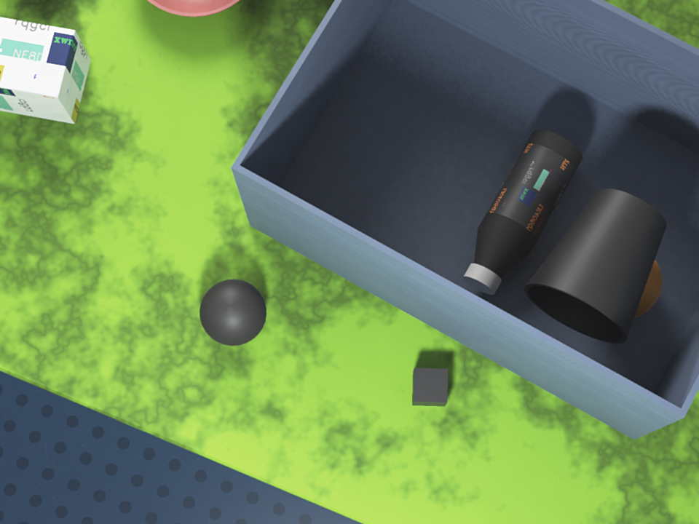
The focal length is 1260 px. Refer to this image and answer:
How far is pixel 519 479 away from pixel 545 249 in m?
0.201

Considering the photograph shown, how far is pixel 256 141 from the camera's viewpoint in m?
0.963

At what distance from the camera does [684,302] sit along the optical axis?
1095 millimetres

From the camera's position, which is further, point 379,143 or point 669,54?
point 379,143

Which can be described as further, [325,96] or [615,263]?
[325,96]

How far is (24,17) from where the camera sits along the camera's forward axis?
45.87 inches

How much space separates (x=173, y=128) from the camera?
3.736 ft

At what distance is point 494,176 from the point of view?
1123 millimetres

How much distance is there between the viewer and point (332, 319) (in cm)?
109.7

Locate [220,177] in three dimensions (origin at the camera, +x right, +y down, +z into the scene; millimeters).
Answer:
(-116, -75, 1128)

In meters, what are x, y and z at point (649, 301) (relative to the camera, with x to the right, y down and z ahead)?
(0.248, 0.033, 1.044)

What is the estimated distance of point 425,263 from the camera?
1.105m

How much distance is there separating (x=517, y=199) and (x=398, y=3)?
229 millimetres

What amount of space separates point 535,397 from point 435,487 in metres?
0.116

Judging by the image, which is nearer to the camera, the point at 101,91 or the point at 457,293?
the point at 457,293

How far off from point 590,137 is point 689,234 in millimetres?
123

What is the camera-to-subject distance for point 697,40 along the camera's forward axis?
1.154 meters
